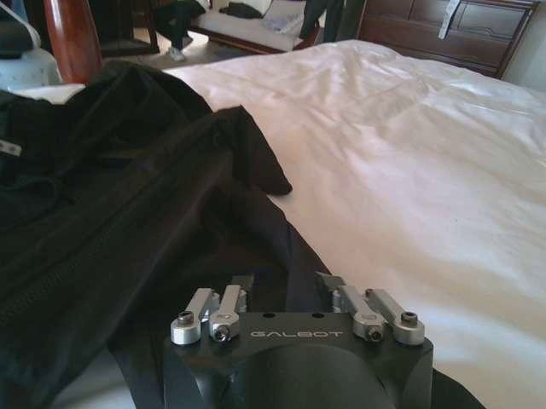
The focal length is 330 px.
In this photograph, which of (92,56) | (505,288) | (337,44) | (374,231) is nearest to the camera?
(505,288)

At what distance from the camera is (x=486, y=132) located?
0.70 m

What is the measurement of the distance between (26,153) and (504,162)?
0.70 m

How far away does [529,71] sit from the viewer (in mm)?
2624

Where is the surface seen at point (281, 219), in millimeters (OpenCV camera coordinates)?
(11, 12, 320)

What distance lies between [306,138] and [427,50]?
8.426ft

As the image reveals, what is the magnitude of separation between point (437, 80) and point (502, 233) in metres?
0.84

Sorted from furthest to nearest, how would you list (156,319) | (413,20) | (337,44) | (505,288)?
(413,20) → (337,44) → (505,288) → (156,319)

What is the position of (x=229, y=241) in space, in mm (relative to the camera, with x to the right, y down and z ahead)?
(-36, 32, 301)

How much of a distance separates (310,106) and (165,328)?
20.61 inches

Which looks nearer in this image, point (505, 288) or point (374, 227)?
point (505, 288)

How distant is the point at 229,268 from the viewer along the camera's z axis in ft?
0.90

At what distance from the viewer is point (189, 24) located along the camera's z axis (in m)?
3.35

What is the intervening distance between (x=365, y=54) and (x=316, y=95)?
66.9 cm

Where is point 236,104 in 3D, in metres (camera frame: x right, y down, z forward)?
(-0.061, -0.192, 0.625)

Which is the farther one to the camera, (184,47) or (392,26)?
(184,47)

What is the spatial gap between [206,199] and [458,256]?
272 mm

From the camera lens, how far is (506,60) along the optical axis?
2.30 meters

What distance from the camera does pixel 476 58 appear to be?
2395 millimetres

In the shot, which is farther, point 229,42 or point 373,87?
point 229,42

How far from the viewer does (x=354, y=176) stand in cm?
47.8

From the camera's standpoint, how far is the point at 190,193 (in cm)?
31.9

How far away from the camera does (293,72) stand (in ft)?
2.96
